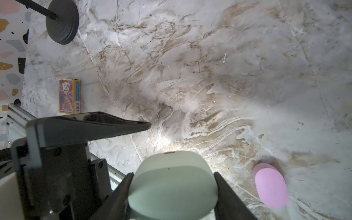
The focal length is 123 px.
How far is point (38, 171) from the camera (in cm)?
9.0
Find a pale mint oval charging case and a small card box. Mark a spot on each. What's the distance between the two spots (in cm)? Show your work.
Pale mint oval charging case: pixel (171, 190), depth ~ 7.6 cm
Small card box: pixel (69, 96), depth ~ 33.4 cm
Offset in the image plane ~ 29.2 cm
Depth offset = 33.4 - 7.6 = 25.8 cm
Straight-line distance = sqrt(offset in the image plane**2 + depth offset**2) = sqrt(29.2**2 + 25.8**2) = 39.0 cm
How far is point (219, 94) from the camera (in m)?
0.23
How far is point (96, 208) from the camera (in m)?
0.13
